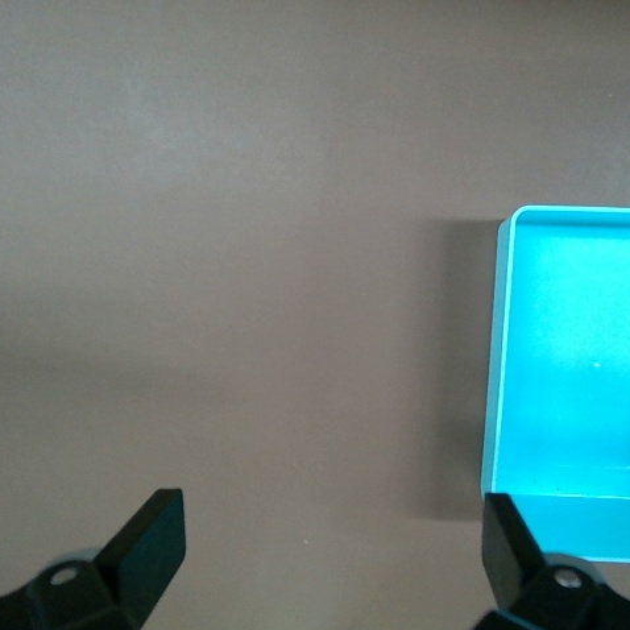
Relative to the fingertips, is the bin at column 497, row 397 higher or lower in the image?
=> higher
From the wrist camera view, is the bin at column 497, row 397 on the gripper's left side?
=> no
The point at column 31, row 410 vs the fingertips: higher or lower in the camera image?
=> higher
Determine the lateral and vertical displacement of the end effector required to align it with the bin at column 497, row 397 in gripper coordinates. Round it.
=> right by 13 cm, then down by 5 cm
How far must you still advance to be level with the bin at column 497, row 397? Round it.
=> 30 cm
